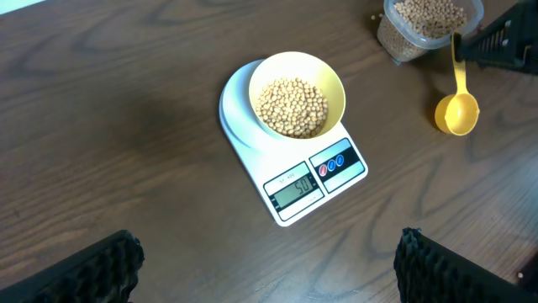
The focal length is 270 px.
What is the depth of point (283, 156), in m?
0.367
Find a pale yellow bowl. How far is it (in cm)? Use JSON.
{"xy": [292, 64], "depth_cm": 36.1}
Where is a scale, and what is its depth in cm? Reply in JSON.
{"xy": [303, 172], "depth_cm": 36.9}
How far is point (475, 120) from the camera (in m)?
0.420
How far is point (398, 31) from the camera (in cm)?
42.0
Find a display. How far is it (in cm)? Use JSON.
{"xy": [299, 188], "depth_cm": 36.3}
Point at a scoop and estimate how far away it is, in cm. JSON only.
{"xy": [456, 110], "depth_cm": 42.8}
